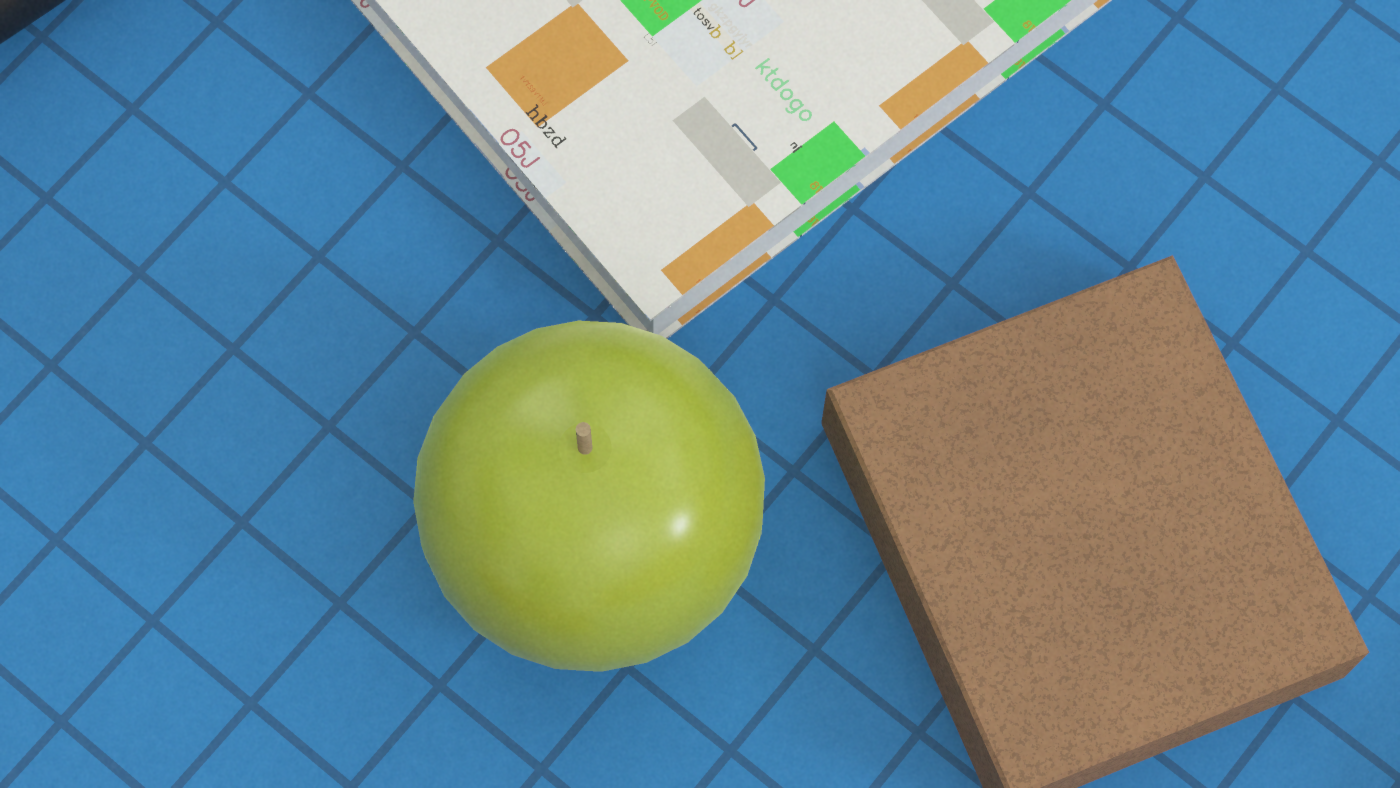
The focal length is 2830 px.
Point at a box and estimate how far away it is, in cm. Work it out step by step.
Location: (1089, 533)
Endpoints: (999, 322), (1185, 742)
Size in the image = √((1185 − 999)² + (742 − 322)²) = 459 px
Real size ≈ 8.4 cm
Distance from the camera = focal length × real size ÷ size in the image = 2830 × 8.4 ÷ 459 = 51.8 cm
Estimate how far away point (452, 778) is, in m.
0.519
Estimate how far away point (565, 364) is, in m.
0.487
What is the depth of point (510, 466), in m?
0.480
